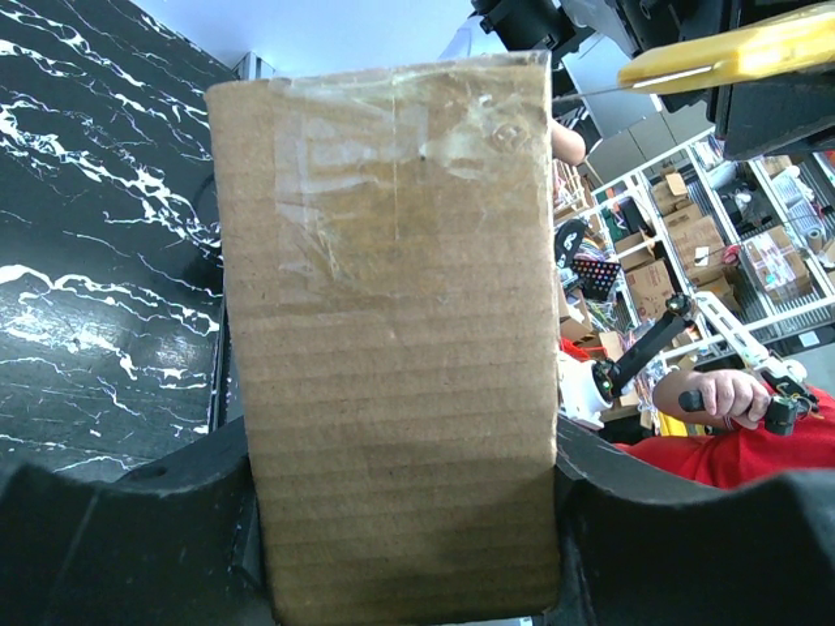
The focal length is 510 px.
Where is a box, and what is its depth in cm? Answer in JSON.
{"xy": [393, 300], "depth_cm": 8.2}
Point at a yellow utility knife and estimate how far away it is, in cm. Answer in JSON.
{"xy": [789, 42], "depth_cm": 8.3}
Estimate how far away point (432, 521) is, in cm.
8.7
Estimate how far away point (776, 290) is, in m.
3.33
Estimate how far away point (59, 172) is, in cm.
44.1
